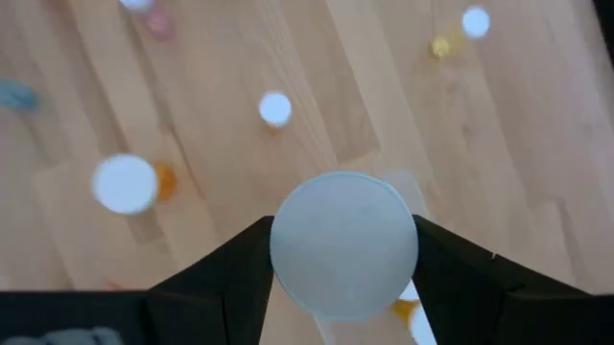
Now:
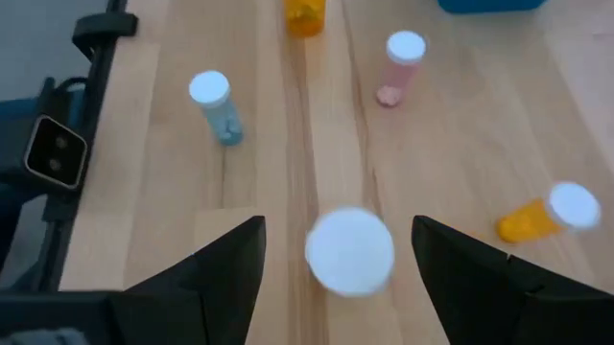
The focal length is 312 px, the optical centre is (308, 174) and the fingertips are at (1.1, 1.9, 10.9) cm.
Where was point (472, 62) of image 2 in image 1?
out of view
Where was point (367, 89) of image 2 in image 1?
[138, 21]
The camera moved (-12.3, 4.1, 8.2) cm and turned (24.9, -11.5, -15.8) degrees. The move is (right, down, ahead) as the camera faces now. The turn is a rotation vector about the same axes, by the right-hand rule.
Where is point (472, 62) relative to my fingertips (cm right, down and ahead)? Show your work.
Same point in image 1: out of view, so can't triangulate
Depth ≈ 28.8 cm
Right of the camera ≈ 15.3 cm
Down from the camera ≈ -10.4 cm
From the fingertips = (right, down, depth) - fingertips = (15.3, -10.4, 28.8) - (1.1, 1.9, 10.9) = (14.2, -12.3, 17.9) cm
Between the fingers? no
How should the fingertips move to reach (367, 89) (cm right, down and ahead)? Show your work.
Same point in image 1: (138, 21)
Lens distortion: small
Corrected for the turn = (138, 21) rotated by (-24.9, 11.5, 15.8) degrees = (248, 147)
Shift in x = 248 - 367 = -119 px
Pixels from centre = 248 - 308 = -60 px
Depth = (focal length × move right - pixels from centre × move ahead) / shift = (312 × (-12.3) - (-60) × 8.2) / (-119) = (-3837.6 - (-492)) / (-119) = -3345.6 / (-119) = 28.1 cm
Right of the camera = (x - centre x) × depth / focal length = (367 - 308) × 28.1 / 312 = 5.3 cm
Down from the camera = (y - centre y) × depth / focal length = (89 - 174) × 28.1 / 312 = -7.7 cm
From the fingertips = (right, down, depth) - fingertips = (5.3, -7.7, 28.1) - (1.1, 1.9, 10.9) = (4.2, -9.6, 17.2) cm
Between the fingers? no
